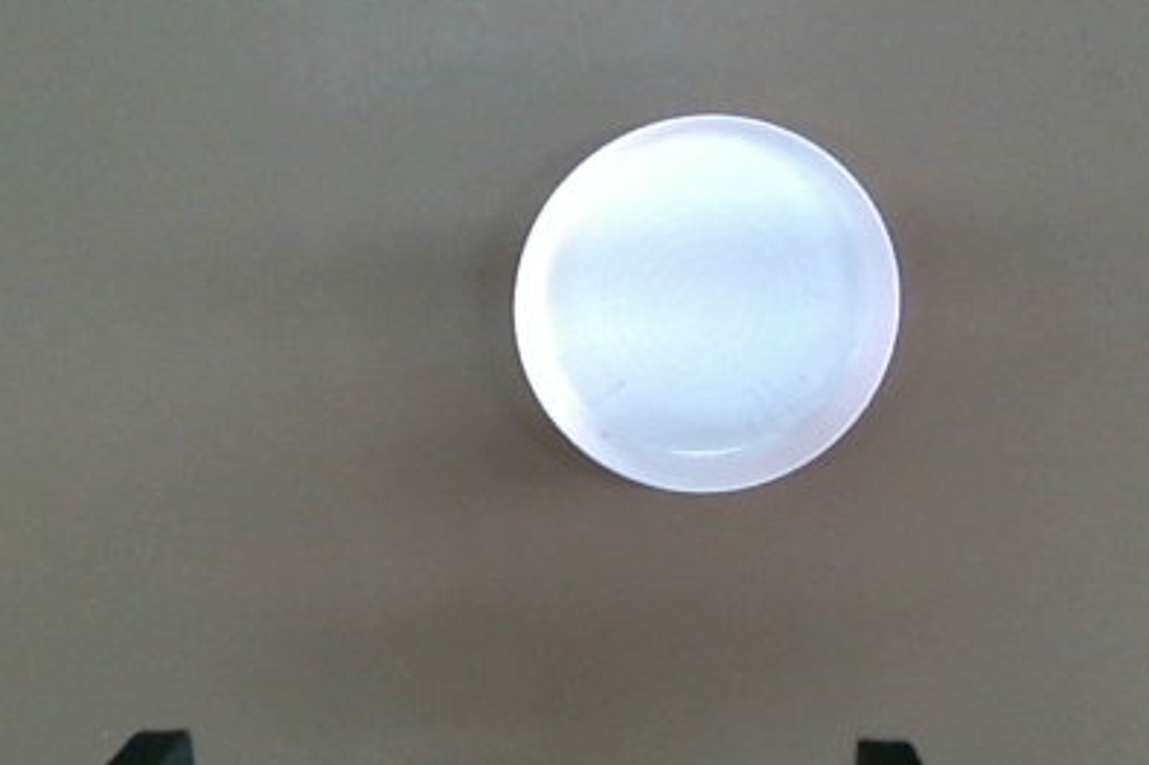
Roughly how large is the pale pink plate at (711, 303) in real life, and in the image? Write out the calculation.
Actual size ≈ 18.7 cm
Edges: (513, 305), (900, 305)
Size in pixels = 900 - 513 = 387 px
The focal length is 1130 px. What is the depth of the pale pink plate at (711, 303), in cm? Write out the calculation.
Distance = focal length × actual size / size in pixels = 1130 × 18.7 / 387 = 54.6 cm
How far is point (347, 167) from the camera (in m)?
0.54
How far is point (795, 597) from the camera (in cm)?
60.0
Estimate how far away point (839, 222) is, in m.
0.54
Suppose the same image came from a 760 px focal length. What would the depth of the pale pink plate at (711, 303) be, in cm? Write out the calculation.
Distance = focal length × actual size / size in pixels = 760 × 18.7 / 387 = 36.7 cm
